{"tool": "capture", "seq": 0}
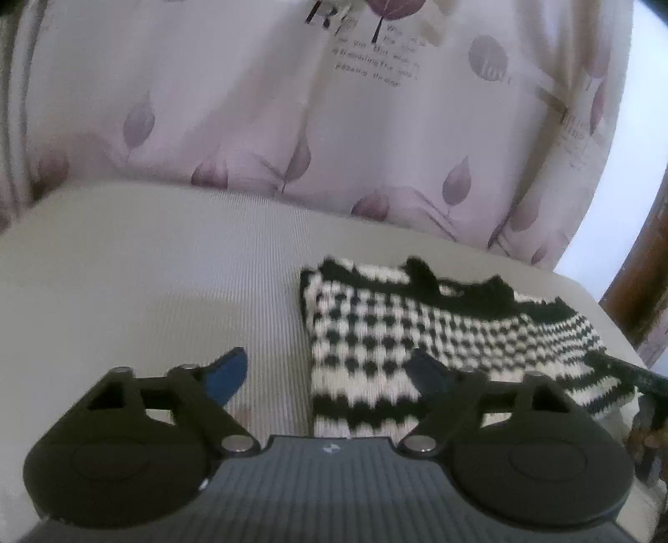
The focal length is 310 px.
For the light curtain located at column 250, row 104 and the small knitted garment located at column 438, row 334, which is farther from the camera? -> The light curtain
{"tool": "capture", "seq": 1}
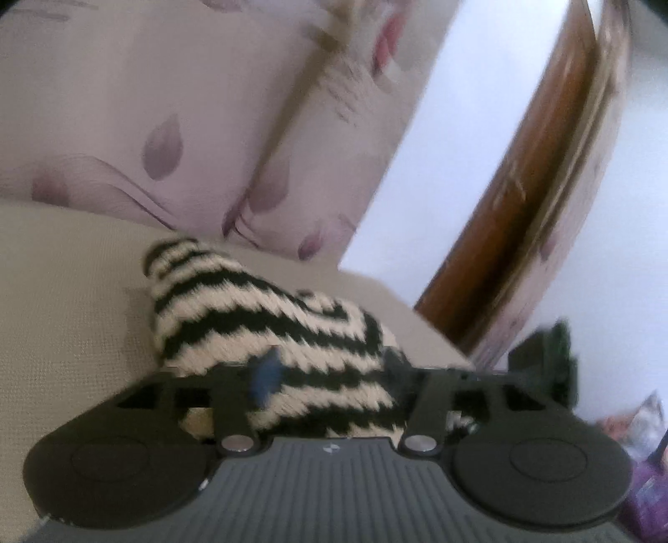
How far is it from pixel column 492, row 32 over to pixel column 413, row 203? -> 49.3 centimetres
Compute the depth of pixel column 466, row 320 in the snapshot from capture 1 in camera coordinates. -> 124.5 centimetres
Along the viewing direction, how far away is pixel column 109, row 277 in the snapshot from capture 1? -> 23.0 centimetres
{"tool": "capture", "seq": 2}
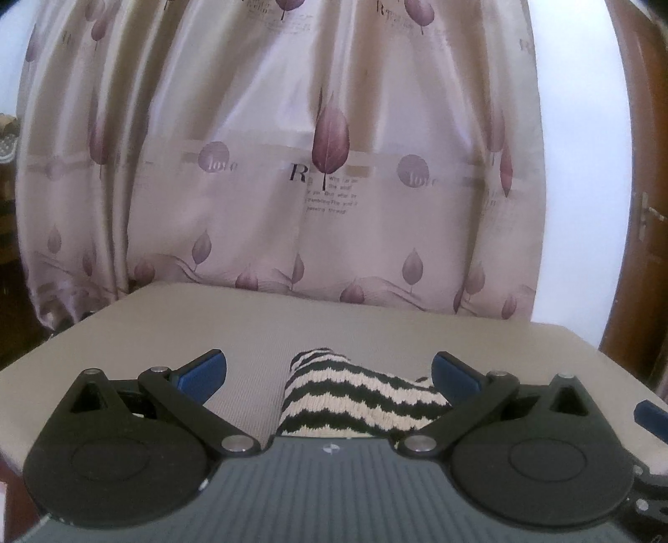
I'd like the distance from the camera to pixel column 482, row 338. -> 60.7 centimetres
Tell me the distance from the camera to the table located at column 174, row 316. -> 55.2 centimetres
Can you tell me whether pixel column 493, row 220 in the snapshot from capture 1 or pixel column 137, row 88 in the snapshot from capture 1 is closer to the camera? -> Pixel column 137, row 88 in the snapshot from capture 1
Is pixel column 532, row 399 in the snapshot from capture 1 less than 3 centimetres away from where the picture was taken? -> No
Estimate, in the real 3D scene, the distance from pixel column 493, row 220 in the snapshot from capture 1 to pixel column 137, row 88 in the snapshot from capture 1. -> 102.0 centimetres
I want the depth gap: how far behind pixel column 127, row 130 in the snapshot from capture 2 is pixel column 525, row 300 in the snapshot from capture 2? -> 17.7 centimetres
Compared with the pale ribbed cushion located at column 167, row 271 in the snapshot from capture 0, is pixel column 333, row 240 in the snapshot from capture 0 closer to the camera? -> No
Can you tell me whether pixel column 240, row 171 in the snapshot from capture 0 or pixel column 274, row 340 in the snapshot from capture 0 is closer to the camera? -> Pixel column 274, row 340 in the snapshot from capture 0
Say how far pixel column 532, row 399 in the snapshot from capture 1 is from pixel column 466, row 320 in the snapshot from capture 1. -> 130.2 centimetres
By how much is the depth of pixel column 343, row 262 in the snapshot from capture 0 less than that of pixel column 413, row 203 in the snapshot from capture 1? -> 32.3 centimetres
